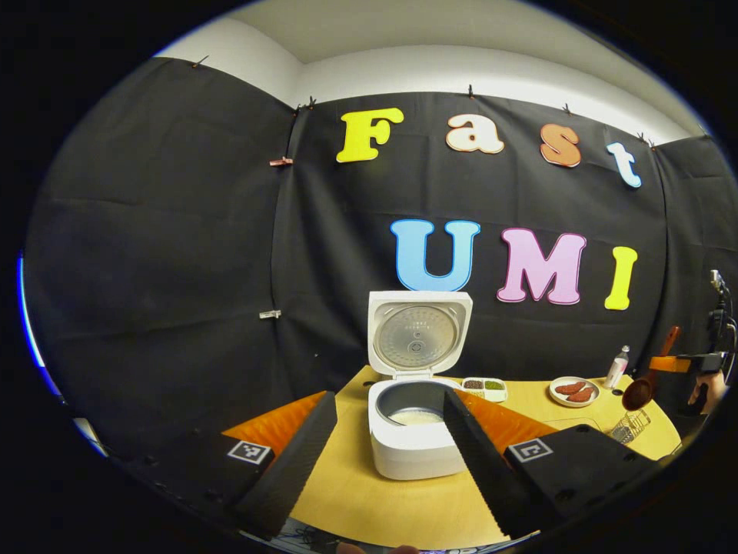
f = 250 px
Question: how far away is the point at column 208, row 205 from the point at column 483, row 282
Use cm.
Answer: 101.7 cm

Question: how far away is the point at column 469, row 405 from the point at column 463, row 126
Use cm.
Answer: 106.7 cm

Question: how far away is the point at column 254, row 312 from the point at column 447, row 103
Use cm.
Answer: 127.2 cm

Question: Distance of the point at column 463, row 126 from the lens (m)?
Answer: 0.767 m

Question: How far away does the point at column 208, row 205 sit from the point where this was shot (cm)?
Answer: 67.6 cm

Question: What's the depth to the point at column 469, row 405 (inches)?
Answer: 4.3 in

